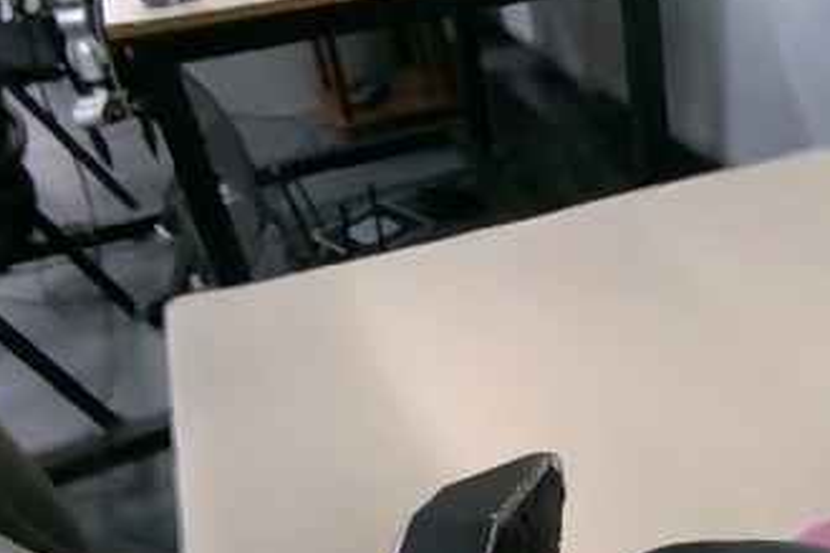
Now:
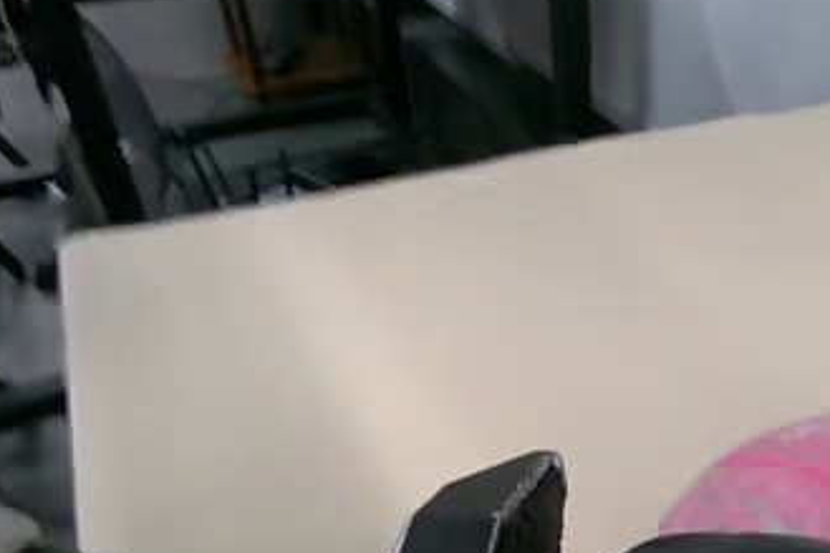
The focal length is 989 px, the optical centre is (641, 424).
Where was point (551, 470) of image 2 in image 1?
on the gripper
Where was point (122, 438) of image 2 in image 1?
[226, 496]
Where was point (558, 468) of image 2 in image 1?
on the gripper
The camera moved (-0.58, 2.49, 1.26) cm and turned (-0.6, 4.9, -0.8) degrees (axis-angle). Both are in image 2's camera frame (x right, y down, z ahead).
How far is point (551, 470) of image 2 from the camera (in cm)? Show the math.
Match in image 1: it moves with the camera, so can't triangulate
Depth ≈ 9.1 cm
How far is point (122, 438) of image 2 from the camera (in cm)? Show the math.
Match in image 1: (226, 496)
Lens distortion: small
Without the rotation = (226, 496) rotated by (0.6, -4.9, 0.8) degrees = (122, 482)
Disparity in y = 482 - 438 = 44 px
Pixels from centre = 482 - 424 = 58 px
Depth = (focal length × move down - pixels from centre × move ahead) / disparity = (989 × 2.49 - 58 × 1.26) / 44 = (2462.61 - 73.08) / 44 = 2389.53 / 44 = 54.3 cm
